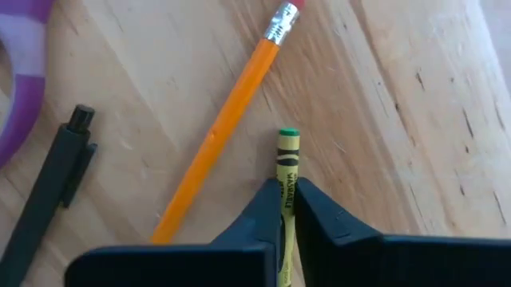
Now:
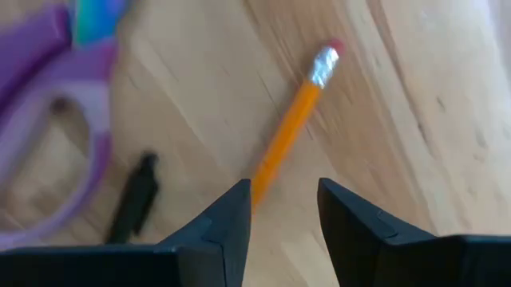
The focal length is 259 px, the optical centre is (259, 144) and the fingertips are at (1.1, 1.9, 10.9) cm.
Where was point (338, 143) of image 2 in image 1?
[301, 118]
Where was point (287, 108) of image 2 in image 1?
[242, 68]
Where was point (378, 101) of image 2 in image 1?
[346, 71]
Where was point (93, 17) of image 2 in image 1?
out of view
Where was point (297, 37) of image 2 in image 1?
out of view
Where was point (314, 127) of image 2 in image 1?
[273, 95]
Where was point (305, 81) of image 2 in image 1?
[262, 39]
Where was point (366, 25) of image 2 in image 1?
out of view
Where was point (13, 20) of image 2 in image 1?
out of view
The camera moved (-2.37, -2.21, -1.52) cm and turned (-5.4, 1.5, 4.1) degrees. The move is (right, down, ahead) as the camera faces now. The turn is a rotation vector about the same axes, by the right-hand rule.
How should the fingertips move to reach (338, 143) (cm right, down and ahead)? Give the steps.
In image 1: (301, 118)
Lens distortion: small
Without the rotation = (301, 118) rotated by (5.4, -1.5, -4.1) degrees = (292, 90)
Disparity in y = 90 - 143 = -53 px
Pixels from centre = 90 - 144 = -54 px
Depth = (focal length * move down - pixels from centre * move ahead) / disparity = (259 * (-2.21) - (-54) * (-1.52)) / (-53) = (-572.39 - 82.08) / (-53) = -654.47 / (-53) = 12.3 cm
Right of the camera = (x - centre x) * depth / focal length = (338 - 259) * 12.3 / 259 = 3.8 cm
Down from the camera = (y - centre y) * depth / focal length = (143 - 144) * 12.3 / 259 = 0.0 cm
From the fingertips = (right, down, depth) - fingertips = (3.8, 0.0, 12.3) - (1.1, 1.9, 10.9) = (2.7, -1.9, 1.4) cm
Between the fingers? no
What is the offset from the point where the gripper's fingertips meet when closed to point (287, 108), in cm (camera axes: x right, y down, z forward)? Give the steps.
In image 1: (242, 68)
Lens distortion: small
Without the rotation = (242, 68) rotated by (5.4, -1.5, -4.1) degrees = (228, 42)
Disparity in y = 42 - 108 = -66 px
Pixels from centre = 42 - 144 = -102 px
Depth = (focal length * move down - pixels from centre * move ahead) / disparity = (259 * (-2.21) - (-102) * (-1.52)) / (-66) = (-572.39 - 155.04) / (-66) = -727.43 / (-66) = 11.0 cm
Right of the camera = (x - centre x) * depth / focal length = (287 - 259) * 11.0 / 259 = 1.2 cm
Down from the camera = (y - centre y) * depth / focal length = (108 - 144) * 11.0 / 259 = -1.5 cm
From the fingertips = (right, down, depth) - fingertips = (1.2, -1.5, 11.0) - (1.1, 1.9, 10.9) = (0.1, -3.4, 0.1) cm
Between the fingers? no
